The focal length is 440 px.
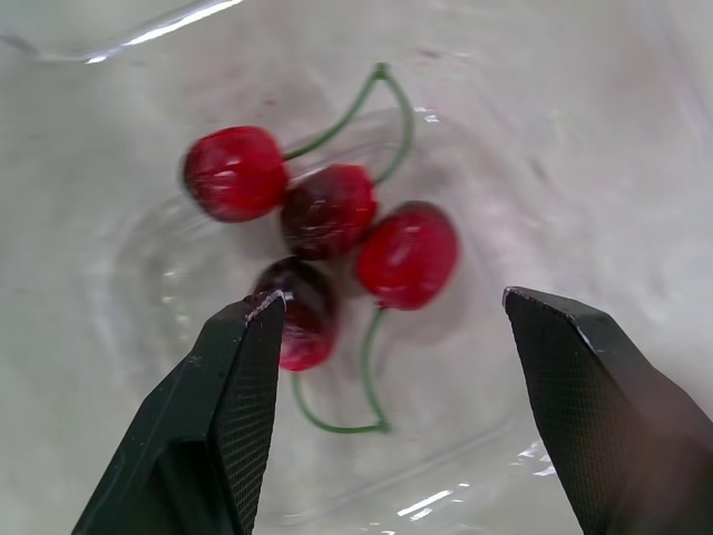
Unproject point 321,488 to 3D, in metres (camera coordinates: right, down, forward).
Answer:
(-0.011, 0.071, 0.141)

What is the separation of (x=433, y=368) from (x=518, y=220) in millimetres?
55

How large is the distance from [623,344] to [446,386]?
77 mm

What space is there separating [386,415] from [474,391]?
29 millimetres

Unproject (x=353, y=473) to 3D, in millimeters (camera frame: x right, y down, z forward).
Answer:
(-1, 66, 141)

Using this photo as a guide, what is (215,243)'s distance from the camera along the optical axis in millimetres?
142

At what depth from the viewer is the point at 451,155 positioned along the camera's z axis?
14.1 cm

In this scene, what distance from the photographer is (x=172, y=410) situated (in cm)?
6.2

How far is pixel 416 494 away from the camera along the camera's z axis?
0.140 meters

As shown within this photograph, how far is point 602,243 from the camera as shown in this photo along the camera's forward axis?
138mm

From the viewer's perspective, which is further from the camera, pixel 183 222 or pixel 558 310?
pixel 183 222

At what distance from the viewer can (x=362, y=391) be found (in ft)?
0.462

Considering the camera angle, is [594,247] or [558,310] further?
[594,247]

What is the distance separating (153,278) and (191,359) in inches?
3.32

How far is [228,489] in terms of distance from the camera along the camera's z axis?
2.48 inches

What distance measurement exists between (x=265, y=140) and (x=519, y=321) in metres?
0.082

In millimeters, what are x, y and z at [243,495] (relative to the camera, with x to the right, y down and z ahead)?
(-18, 36, 69)

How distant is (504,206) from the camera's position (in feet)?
0.460

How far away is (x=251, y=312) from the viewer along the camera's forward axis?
3.25 inches

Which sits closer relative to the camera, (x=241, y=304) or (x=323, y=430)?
(x=241, y=304)

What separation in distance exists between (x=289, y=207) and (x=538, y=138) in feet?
0.272
